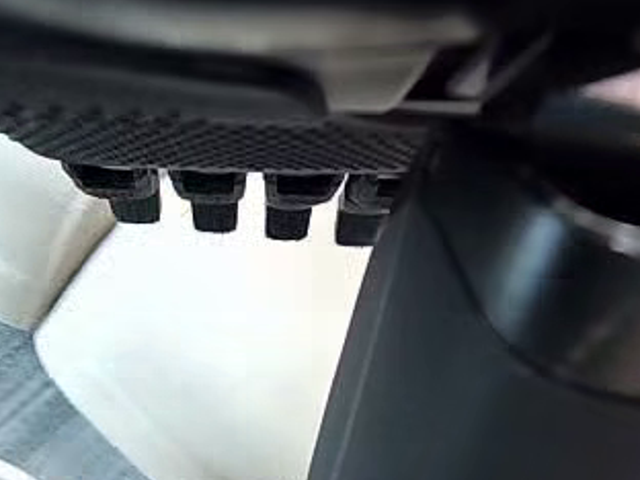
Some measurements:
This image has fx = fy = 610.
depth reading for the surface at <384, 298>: 5.3 centimeters
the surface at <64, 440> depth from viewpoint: 57.5 centimeters
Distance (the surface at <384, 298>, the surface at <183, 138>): 2.9 centimeters
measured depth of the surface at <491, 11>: 4.6 centimeters
